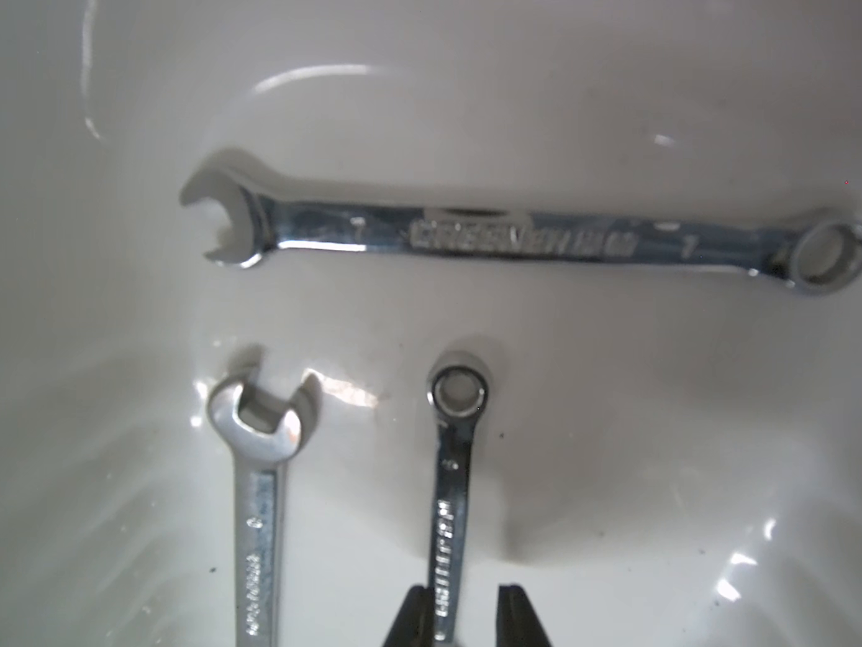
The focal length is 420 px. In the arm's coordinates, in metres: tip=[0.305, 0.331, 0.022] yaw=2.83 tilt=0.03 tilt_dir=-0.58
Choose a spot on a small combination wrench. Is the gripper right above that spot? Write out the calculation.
Small combination wrench: at (451, 490)
Spot straight below the gripper: (457, 569)
Error right in the image ≈ -0.002 m
Error up in the image ≈ 0.022 m
Image right, in the arm's axes = (cos(yaw), sin(yaw)) = (cos(2.83), sin(2.83)) = (-0.952, 0.307)
Image up, in the arm's axes = (-sin(yaw), cos(yaw)) = (-0.307, -0.952)
Move = error right × image right + error up × image up = -0.002 × (-0.952, 0.307) + 0.022 × (-0.307, -0.952) = (-0.005, -0.022) m
Target = tip + move = (0.305, 0.331) + (-0.005, -0.022) = (0.300, 0.309) m
Distance to move = √((-0.005)² + (-0.022)²) = 0.023 m
Lined up (within 0.02 m)? 0.023 ≥ 0.02, so no
